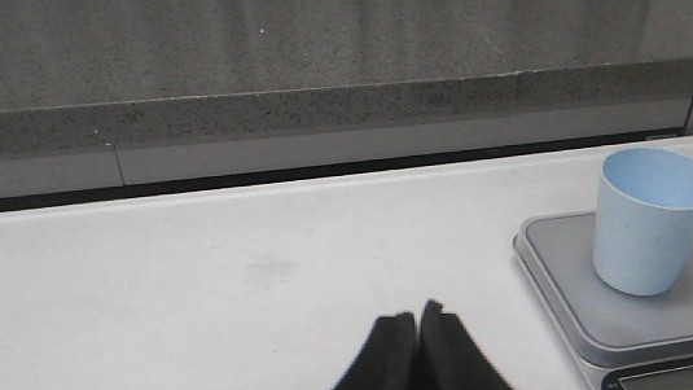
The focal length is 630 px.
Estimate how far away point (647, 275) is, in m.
0.425
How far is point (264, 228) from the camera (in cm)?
55.9
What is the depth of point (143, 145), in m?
0.575
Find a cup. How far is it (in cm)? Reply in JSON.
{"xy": [640, 232], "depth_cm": 40.3}
